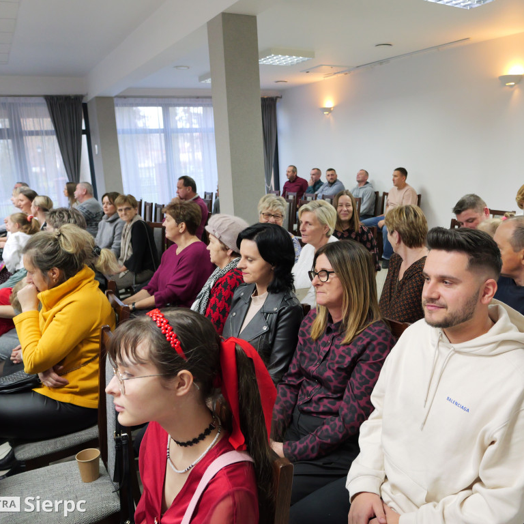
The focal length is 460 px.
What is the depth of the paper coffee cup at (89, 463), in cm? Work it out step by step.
Edge pixels: (88, 448), (88, 482)
Physical size ≈ 10.6 cm
Size in the image = 482 − 448 = 34 px
Distance = focal length × physical size / size in the image = 460 × 10.6 / 34 = 143.4 cm
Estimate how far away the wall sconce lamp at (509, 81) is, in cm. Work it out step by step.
Edge pixels: (498, 78), (522, 78)
Physical size ≈ 30.3 cm
Size in the image = 522 − 498 = 24 px
Distance = focal length × physical size / size in the image = 460 × 30.3 / 24 = 580.8 cm
